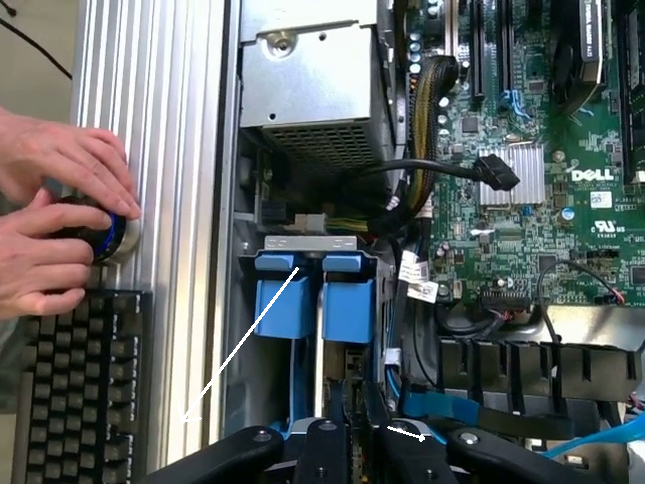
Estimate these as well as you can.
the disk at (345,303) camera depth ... 179 mm
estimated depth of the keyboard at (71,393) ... 352 mm
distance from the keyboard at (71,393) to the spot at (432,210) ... 353 mm
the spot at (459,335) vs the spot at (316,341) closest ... the spot at (316,341)
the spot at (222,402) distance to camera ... 177 mm
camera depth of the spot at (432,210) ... 307 mm
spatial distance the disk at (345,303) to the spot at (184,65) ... 344 mm
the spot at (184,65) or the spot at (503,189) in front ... the spot at (503,189)
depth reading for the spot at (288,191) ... 230 mm
